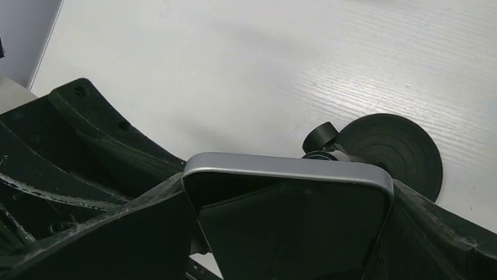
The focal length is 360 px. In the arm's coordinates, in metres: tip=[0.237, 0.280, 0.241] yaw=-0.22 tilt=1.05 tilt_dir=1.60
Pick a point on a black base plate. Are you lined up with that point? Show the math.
Black base plate: pixel (381, 138)
Where the gripper would land if lowered straight down: (286, 182)
Gap right in the image ≈ 0.002 m
Gap up in the image ≈ 0.042 m
Image right, in the arm's axes = (cos(yaw), sin(yaw)) = (cos(-0.22), sin(-0.22)) = (0.976, -0.218)
Image up, in the arm's axes = (-sin(yaw), cos(yaw)) = (0.218, 0.976)
Move = gap right * image right + gap up * image up = 0.002 * (0.976, -0.218) + 0.042 * (0.218, 0.976) = (0.011, 0.041) m
Goal = tip + move = (0.237, 0.280) + (0.011, 0.041) = (0.248, 0.321) m
Length of the move = sqrt(0.011^2 + 0.041^2) = 0.042 m
Lined up (within 0.02 m)? 0.042 >= 0.02, so no
